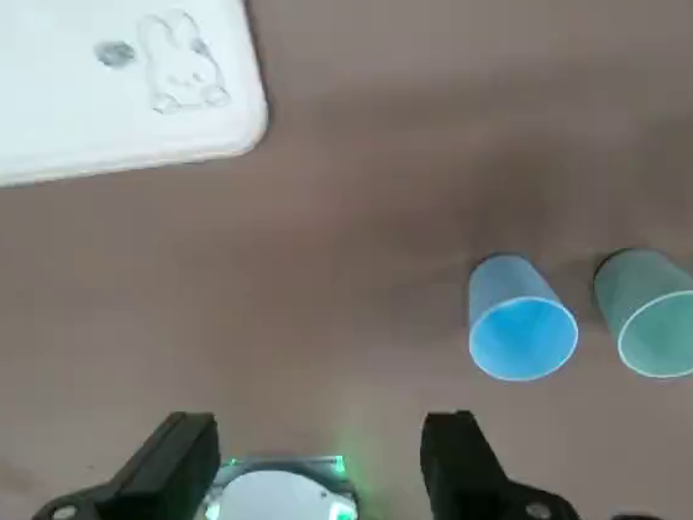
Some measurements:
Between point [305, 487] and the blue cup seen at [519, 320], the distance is 12.8 inches.
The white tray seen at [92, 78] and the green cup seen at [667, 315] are 18.8 inches apart.
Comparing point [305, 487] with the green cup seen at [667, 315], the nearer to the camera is the green cup seen at [667, 315].
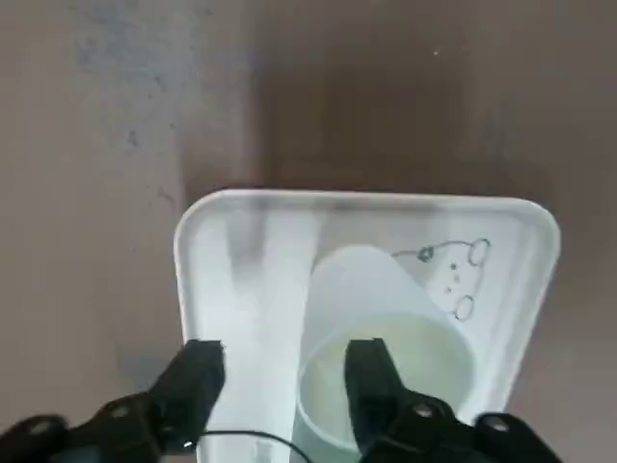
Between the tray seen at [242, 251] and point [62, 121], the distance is 4.3 inches.
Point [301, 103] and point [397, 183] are 2.7 inches apart.
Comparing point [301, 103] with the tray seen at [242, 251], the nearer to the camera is point [301, 103].
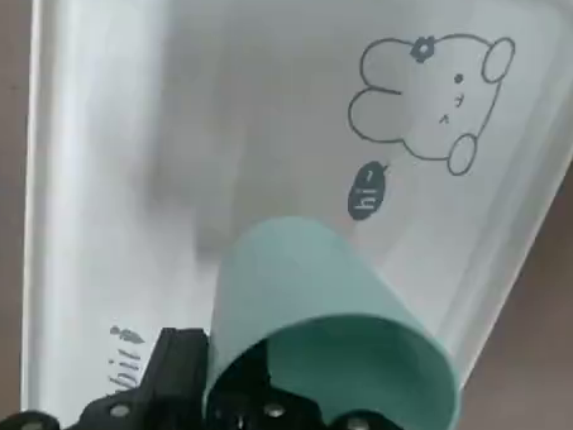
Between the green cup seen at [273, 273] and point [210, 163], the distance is 2.7 inches.
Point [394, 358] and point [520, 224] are 4.2 inches apart.
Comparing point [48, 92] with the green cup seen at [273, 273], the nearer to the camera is the green cup seen at [273, 273].
